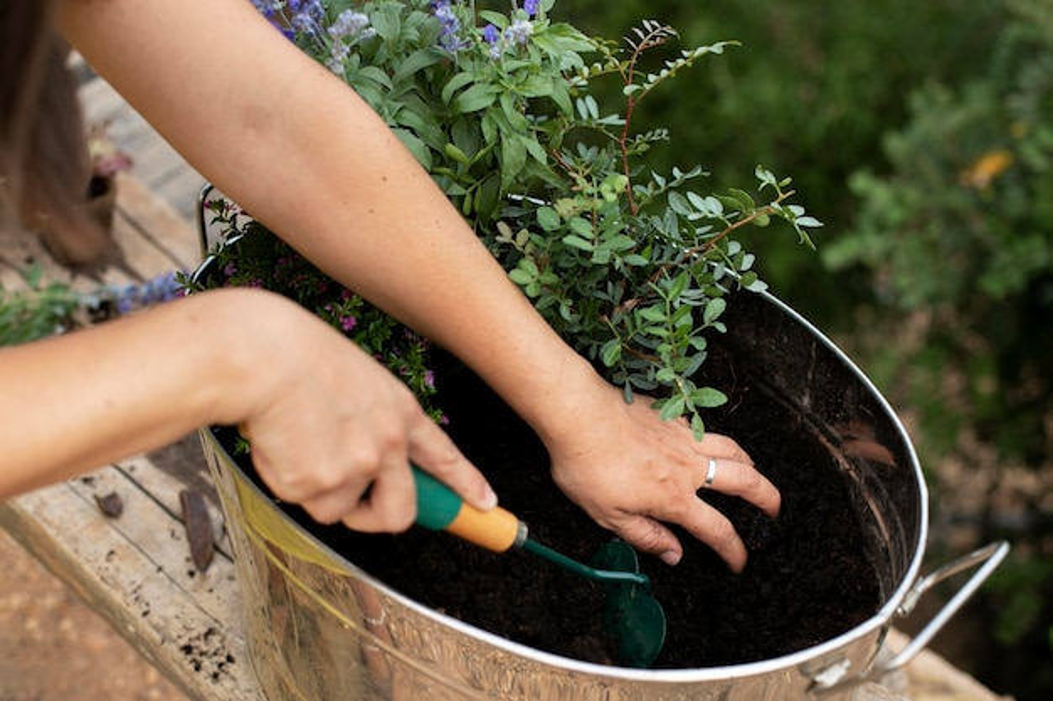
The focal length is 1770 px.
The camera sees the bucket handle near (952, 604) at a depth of 40.2 inches.
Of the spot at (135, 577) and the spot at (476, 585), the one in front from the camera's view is the spot at (476, 585).
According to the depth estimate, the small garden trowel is 41.9 inches from the camera.
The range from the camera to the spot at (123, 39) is 37.4 inches.
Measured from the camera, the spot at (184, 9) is 37.5 inches away.
